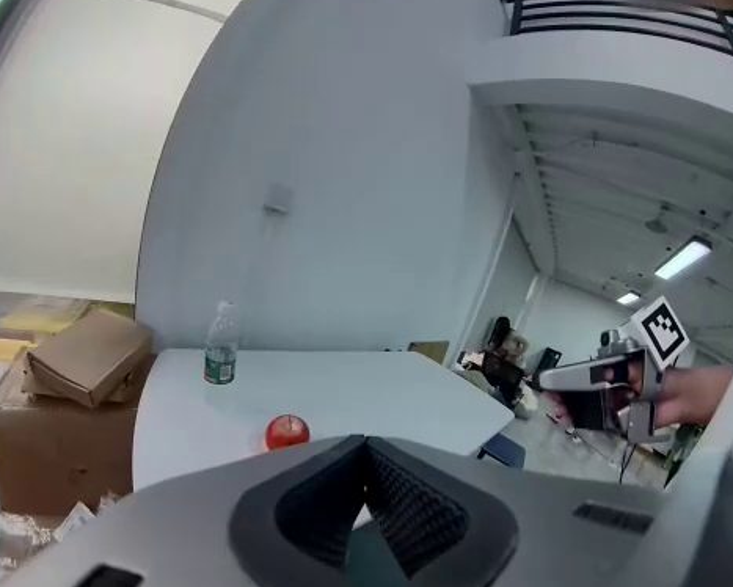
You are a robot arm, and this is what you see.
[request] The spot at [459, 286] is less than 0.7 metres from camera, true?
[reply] No.
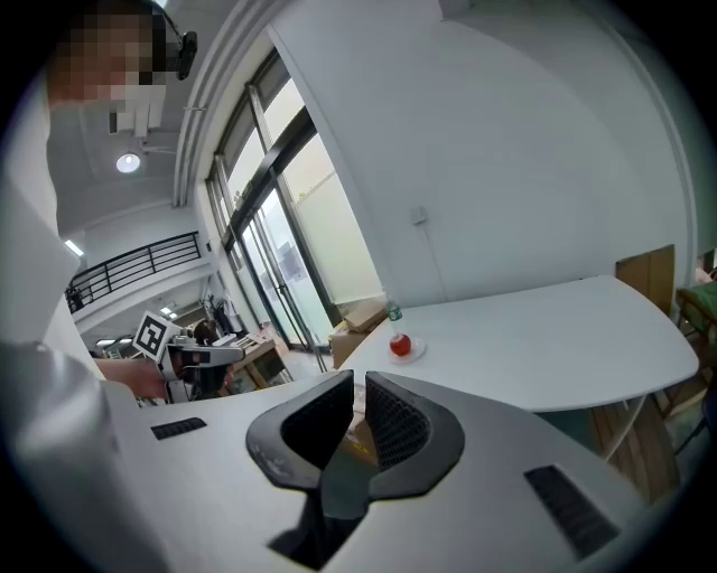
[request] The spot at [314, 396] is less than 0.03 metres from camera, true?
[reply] No.
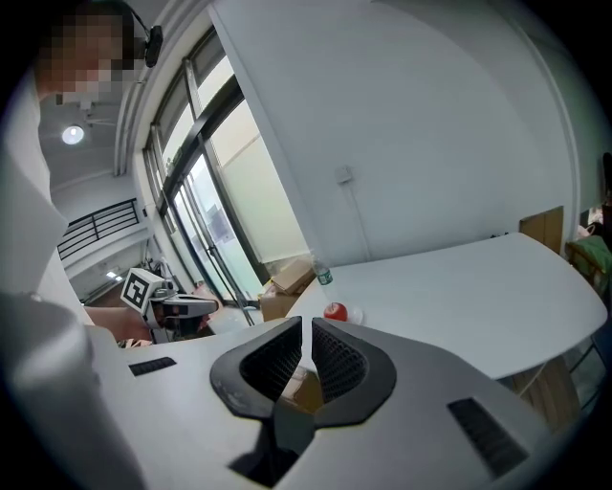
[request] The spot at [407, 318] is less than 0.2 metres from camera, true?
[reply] No.
